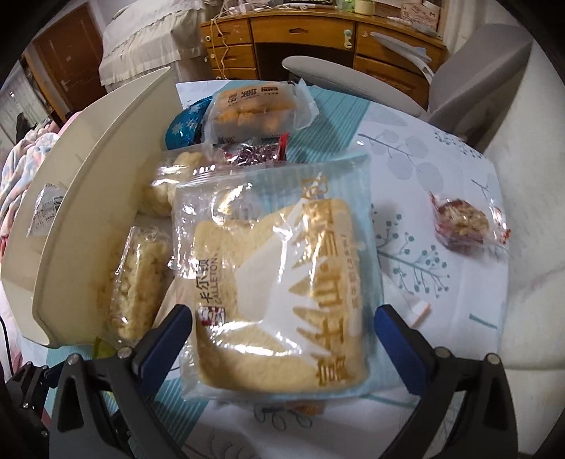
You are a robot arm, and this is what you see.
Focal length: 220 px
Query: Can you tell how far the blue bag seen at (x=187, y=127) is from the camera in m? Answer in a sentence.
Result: That's 0.180 m.
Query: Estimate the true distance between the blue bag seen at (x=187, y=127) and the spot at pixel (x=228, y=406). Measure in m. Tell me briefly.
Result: Around 0.246 m, point to point.
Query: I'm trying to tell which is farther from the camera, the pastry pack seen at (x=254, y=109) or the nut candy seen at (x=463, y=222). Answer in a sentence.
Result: The pastry pack is farther.
